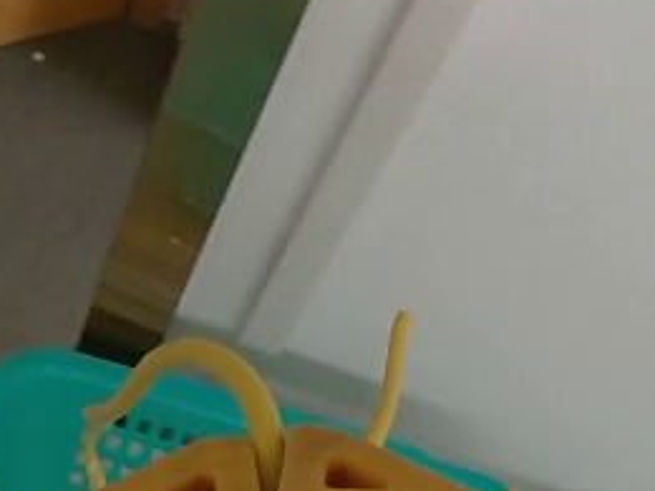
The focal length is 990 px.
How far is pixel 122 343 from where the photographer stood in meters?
0.580

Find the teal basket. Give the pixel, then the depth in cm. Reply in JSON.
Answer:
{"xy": [21, 409], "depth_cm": 41.9}

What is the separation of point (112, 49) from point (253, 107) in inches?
67.42

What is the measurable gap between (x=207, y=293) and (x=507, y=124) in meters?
0.198

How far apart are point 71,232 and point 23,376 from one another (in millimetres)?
1269

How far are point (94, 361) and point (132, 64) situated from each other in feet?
5.624

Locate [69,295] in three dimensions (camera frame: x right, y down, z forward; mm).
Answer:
(-411, 79, 1557)

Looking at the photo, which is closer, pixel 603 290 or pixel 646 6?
pixel 646 6

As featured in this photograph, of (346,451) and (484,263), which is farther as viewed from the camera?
(484,263)

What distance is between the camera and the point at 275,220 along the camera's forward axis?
0.512 metres

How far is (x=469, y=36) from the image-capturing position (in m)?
0.424

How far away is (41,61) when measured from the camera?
1.939 m

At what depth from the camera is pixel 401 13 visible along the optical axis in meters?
0.421

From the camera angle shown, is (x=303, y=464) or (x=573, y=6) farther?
(x=573, y=6)

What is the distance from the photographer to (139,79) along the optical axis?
6.701 ft

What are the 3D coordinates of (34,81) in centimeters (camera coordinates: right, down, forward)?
(-58.0, -32.2, 188.5)

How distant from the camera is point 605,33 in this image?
411 millimetres

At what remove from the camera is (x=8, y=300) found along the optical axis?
4.917 feet
